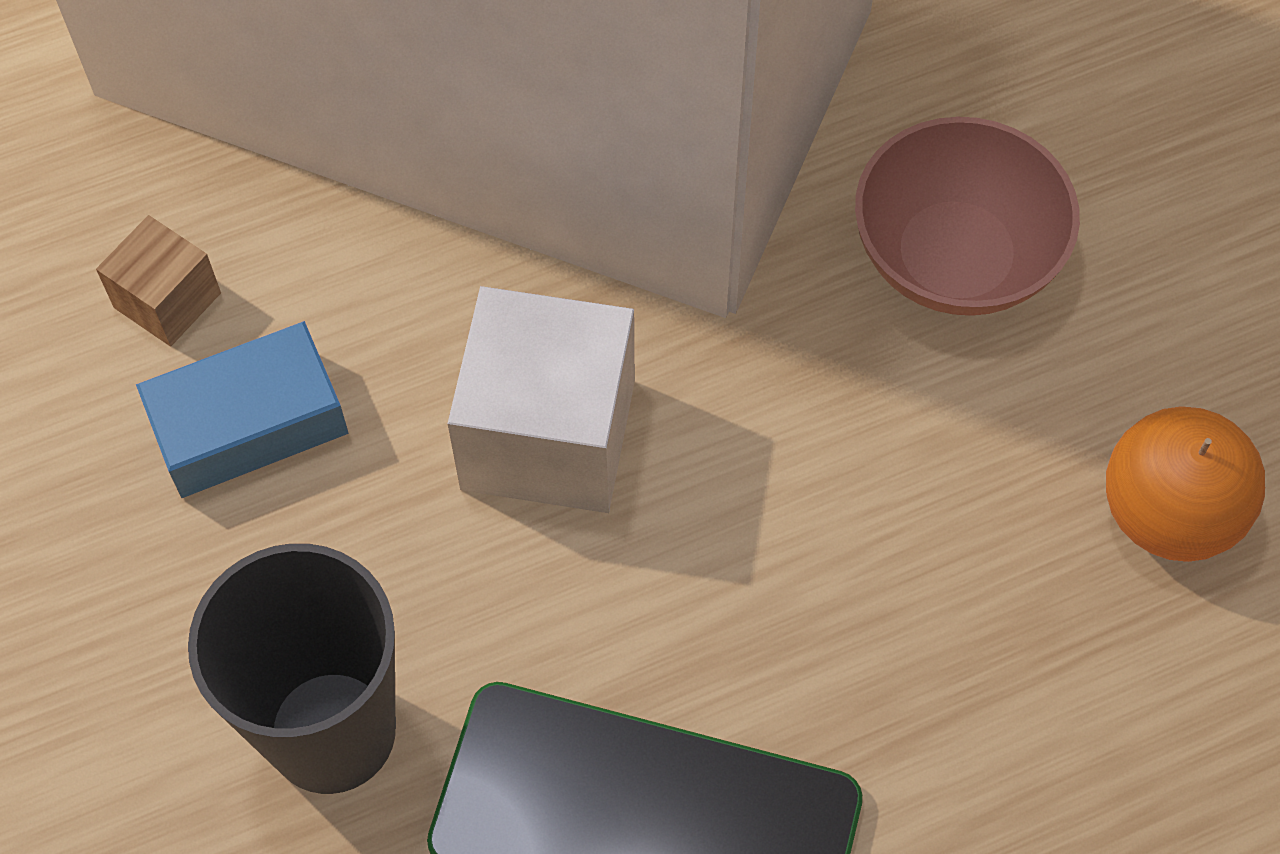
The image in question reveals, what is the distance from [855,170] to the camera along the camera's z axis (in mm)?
921

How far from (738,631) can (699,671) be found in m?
0.023

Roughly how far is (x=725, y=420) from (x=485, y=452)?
0.360 feet

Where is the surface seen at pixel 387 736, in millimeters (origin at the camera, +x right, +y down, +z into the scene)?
(-94, 115, 777)

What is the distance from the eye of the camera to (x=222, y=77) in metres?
0.880

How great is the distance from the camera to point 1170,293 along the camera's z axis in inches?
35.16

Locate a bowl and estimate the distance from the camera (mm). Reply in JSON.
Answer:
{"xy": [966, 215], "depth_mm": 906}

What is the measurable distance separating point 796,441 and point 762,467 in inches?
0.73

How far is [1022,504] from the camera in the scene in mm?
849

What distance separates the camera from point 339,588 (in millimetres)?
748

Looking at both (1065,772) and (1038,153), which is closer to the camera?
(1065,772)

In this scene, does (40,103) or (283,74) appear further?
(40,103)

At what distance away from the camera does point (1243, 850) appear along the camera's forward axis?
0.785 m

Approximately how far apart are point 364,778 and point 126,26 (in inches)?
13.07

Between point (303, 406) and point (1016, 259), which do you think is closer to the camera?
point (303, 406)

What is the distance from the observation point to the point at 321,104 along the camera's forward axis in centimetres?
86.7

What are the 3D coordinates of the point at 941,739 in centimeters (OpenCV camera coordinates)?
(11.6, 12.1, 80.5)

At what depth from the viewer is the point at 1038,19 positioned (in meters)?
0.958
